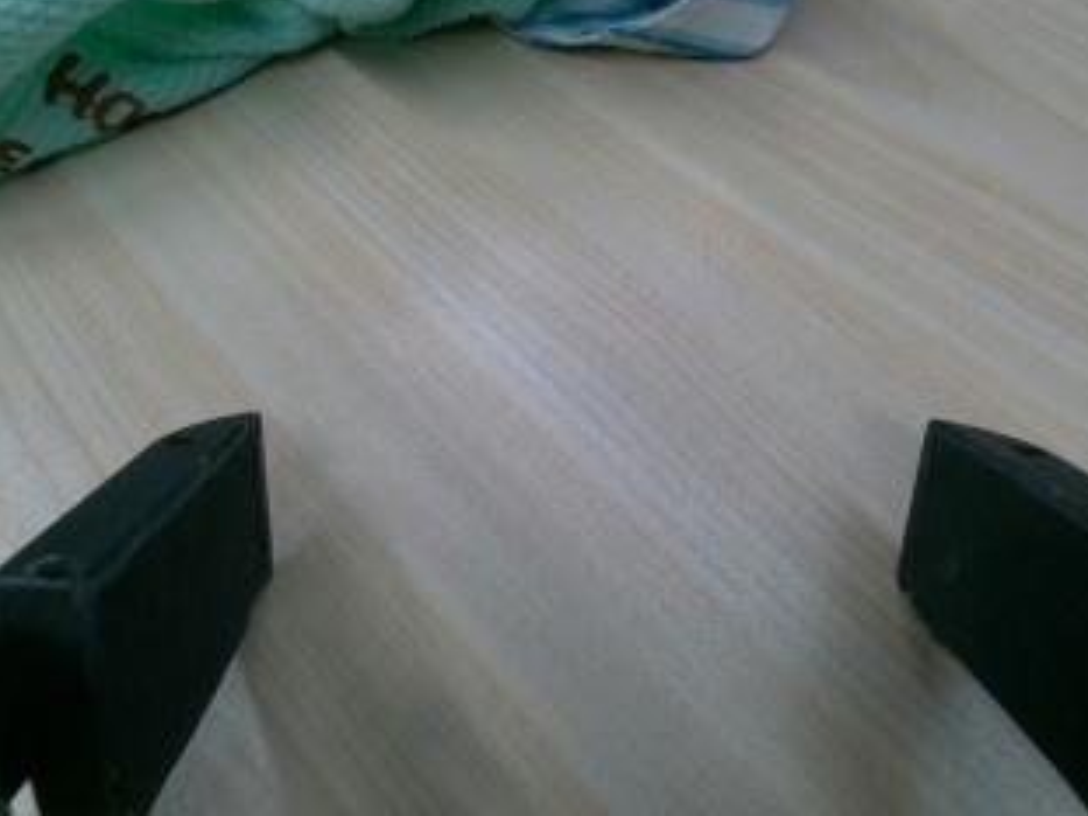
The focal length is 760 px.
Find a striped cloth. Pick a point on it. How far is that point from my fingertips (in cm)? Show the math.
Where the fingertips would meet: at (569, 439), depth ≈ 11.2 cm
Striped cloth: at (666, 15), depth ≈ 14.0 cm
Forward = object depth − fingertip depth = 14.0 − 11.2 = 2.8 cm
Right of the fingertips ≈ 2.0 cm
Down from the fingertips ≈ -7.7 cm
Distance = √(forward² + right² + down²) = √(2.8² + 2.0² + (-7.7)²) = 8.4 cm
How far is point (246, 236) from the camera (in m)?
0.129
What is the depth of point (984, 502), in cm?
7.4
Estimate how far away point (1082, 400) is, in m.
0.114
